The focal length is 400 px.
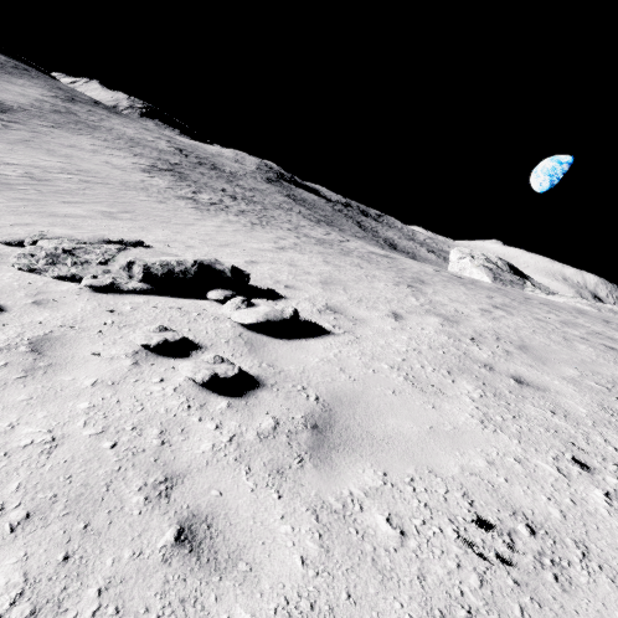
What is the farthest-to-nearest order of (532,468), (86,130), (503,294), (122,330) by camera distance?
1. (86,130)
2. (503,294)
3. (122,330)
4. (532,468)

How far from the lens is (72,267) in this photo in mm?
5958

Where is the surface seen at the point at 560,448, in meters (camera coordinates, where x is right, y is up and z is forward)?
(2.10, -1.17, 3.60)

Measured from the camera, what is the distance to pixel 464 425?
370 centimetres

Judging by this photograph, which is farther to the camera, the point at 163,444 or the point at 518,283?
the point at 518,283

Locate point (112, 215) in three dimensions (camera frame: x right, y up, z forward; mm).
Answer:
(-7041, 3358, 13465)

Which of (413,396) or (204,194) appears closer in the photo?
(413,396)

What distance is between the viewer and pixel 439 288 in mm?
11132

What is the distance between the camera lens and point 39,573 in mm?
1741

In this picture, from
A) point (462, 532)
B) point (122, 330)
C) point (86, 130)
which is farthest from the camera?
point (86, 130)

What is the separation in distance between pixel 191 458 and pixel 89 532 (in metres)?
0.75

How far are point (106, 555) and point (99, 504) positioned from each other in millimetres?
336

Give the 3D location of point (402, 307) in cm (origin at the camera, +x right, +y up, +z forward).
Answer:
(172, 5, 764)

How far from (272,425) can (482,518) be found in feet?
4.96

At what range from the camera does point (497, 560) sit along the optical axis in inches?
91.7

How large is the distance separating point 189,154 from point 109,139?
71.1ft

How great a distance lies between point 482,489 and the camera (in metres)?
2.89

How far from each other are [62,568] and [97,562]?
5.8 inches

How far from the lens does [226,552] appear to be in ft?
6.65

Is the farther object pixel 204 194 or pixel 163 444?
pixel 204 194

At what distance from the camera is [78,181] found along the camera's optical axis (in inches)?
817

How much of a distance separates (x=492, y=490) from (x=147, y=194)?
962 inches

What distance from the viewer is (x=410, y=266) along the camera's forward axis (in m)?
17.8
